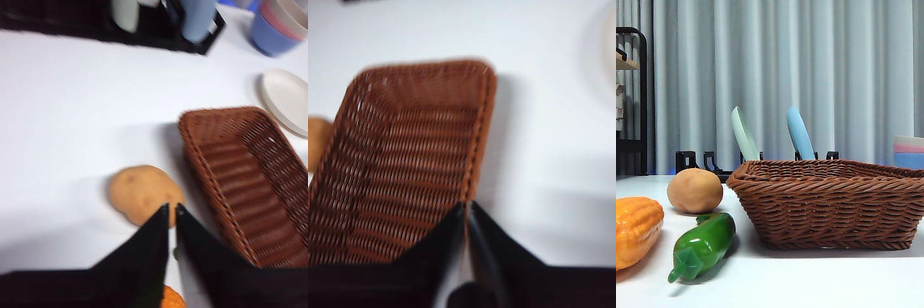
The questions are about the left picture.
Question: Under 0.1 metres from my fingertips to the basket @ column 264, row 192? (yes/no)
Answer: No

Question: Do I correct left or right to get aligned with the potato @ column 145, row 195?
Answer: left

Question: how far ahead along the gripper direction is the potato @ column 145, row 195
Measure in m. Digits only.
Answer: 0.167

